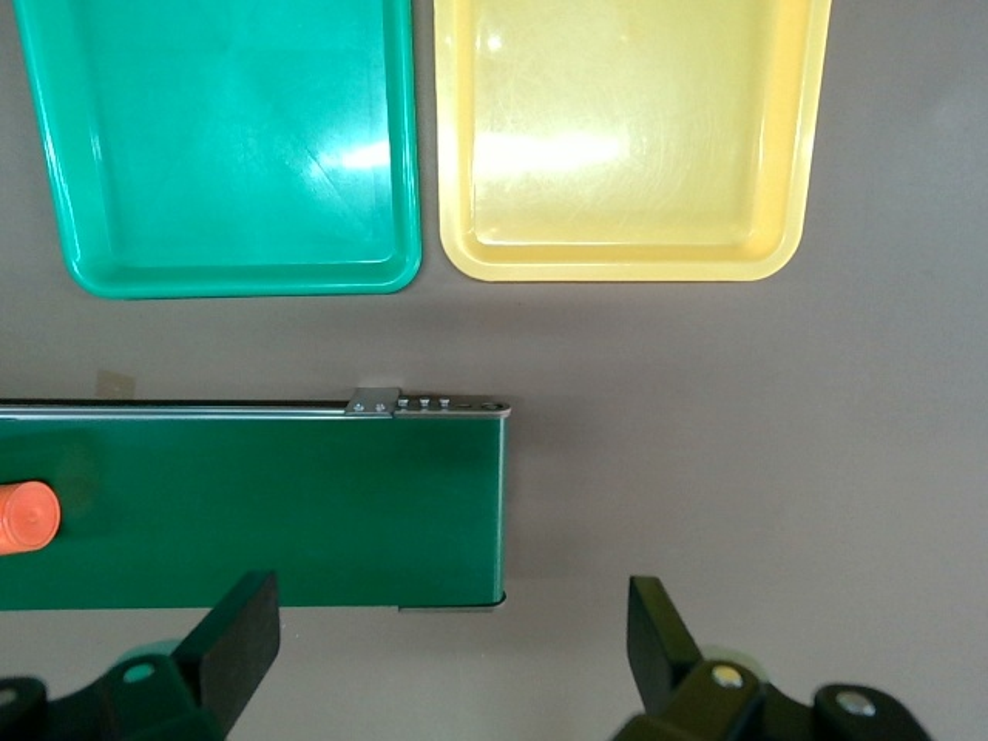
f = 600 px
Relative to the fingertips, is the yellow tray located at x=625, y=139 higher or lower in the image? The yellow tray located at x=625, y=139 is higher in the image.
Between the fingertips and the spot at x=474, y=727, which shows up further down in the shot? The spot at x=474, y=727 is further down in the shot.
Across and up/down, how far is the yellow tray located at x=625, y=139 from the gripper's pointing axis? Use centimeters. Go 10.9 cm to the right and 19.9 cm up.
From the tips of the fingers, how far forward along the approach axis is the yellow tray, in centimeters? 30.1 cm in the pointing direction.
